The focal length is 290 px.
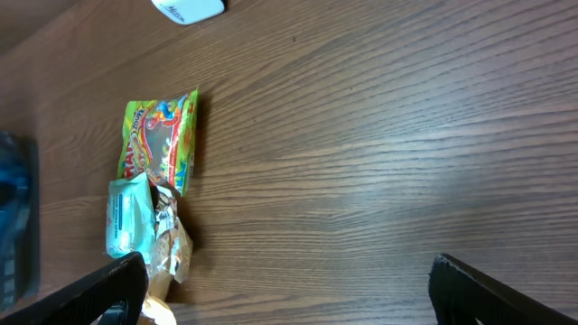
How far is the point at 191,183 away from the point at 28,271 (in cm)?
45.4

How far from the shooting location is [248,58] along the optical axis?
0.38 meters

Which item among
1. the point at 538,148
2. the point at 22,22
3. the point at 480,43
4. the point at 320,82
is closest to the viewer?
the point at 538,148

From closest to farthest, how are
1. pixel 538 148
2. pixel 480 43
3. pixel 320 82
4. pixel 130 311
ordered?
pixel 130 311
pixel 538 148
pixel 480 43
pixel 320 82

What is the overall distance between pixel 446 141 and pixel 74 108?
63.5 cm

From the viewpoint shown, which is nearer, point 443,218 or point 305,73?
point 443,218

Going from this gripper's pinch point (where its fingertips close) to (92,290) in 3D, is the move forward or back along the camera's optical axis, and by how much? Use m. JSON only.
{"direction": "back", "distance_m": 0.025}

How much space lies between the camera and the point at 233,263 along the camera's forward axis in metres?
0.38

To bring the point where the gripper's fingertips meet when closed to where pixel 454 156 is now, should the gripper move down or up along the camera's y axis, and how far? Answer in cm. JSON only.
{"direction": "up", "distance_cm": 3.9}

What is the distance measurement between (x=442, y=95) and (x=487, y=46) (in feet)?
0.18

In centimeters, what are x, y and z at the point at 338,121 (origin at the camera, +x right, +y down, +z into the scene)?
(5.7, -4.4, 32.4)

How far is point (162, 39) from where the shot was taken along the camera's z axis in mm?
455

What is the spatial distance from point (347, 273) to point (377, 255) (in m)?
0.04

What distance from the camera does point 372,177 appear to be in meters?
0.31

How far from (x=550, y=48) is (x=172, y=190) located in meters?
0.46

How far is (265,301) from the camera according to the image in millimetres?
360

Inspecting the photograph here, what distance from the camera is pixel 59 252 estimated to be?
1.878 ft

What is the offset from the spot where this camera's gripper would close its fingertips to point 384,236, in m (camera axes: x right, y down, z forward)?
(0.100, 0.042, 0.204)

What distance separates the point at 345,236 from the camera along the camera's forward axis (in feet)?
1.04

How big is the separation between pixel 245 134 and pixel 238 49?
0.379 feet

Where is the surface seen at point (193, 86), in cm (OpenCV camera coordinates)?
(-13.4, -10.8, 42.2)

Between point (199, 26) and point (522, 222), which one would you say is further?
point (199, 26)

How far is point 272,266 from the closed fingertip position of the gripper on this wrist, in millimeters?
279

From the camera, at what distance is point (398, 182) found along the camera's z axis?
29.4 cm

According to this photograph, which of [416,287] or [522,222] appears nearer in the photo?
[522,222]

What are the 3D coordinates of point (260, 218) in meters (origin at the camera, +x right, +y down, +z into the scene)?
(-0.032, 0.071, 0.366)

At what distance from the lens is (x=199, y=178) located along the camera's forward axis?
0.41 metres
